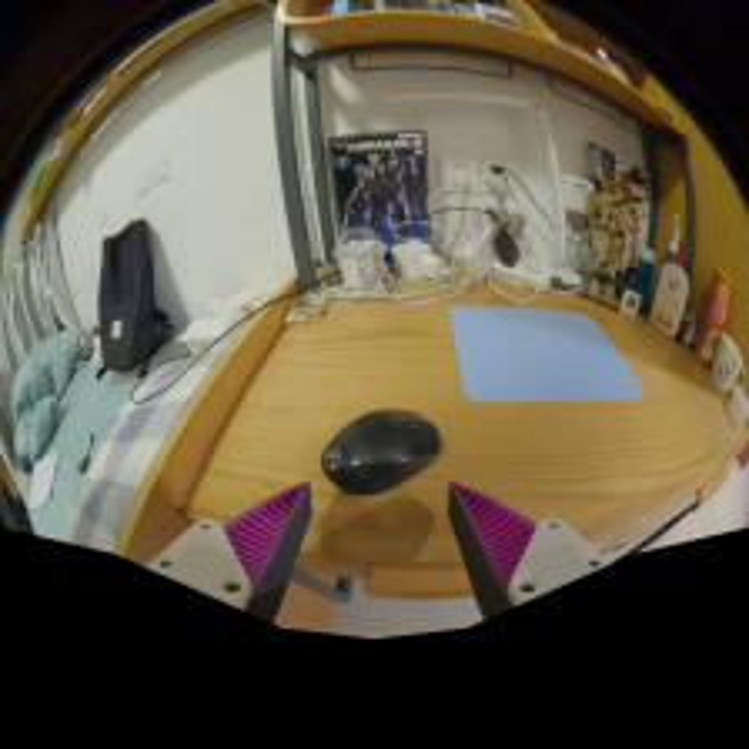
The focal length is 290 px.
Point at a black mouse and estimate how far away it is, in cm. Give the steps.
Location: (379, 449)
Opposite edges: (327, 476), (429, 425)
Apparent size = sqrt((429 - 327)**2 + (476 - 425)**2) = 114 px
Real size ~ 9.2 cm
Distance = focal length * real size / apparent size = 290 * 9.2 / 114 = 23.4 cm
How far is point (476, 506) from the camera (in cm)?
12.4
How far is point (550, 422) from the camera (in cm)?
25.2
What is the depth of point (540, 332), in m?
0.374
